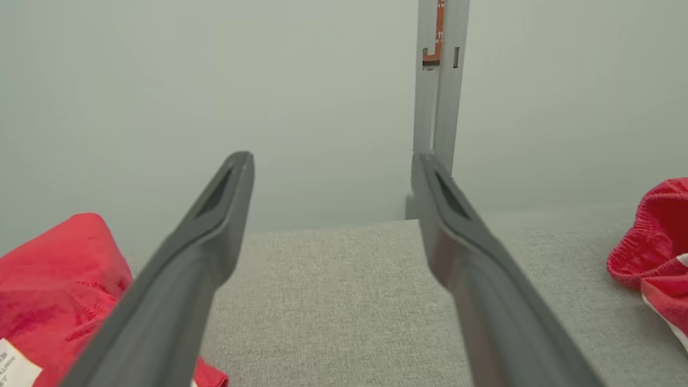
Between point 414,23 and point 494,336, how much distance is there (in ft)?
2.021

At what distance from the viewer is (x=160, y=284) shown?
0.229 feet

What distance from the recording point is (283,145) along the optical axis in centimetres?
67.9

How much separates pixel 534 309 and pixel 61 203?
810 mm

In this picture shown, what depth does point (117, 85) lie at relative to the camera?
0.593m

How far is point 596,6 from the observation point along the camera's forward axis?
0.625m

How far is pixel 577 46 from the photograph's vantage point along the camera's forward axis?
2.148ft

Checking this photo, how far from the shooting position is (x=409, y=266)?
379 mm

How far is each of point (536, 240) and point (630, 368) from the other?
0.148m

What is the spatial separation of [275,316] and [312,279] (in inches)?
1.99

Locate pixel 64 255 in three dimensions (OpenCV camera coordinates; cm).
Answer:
(-19.0, 4.3, 26.2)

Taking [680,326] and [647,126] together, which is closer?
[680,326]

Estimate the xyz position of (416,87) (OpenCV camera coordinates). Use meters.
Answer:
(0.122, -0.177, 0.658)

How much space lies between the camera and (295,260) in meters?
0.394

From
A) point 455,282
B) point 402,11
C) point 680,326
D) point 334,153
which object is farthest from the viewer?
point 334,153

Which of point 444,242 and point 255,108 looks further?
point 255,108

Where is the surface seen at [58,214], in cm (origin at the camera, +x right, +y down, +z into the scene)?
(-51.4, 4.0, 68.7)

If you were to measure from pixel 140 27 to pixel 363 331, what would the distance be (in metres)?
0.534

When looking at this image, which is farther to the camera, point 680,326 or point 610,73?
point 610,73

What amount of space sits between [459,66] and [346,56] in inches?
7.46

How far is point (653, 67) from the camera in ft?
2.261

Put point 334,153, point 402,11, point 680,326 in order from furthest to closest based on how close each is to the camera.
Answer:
point 334,153
point 402,11
point 680,326

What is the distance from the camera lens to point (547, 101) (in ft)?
2.290
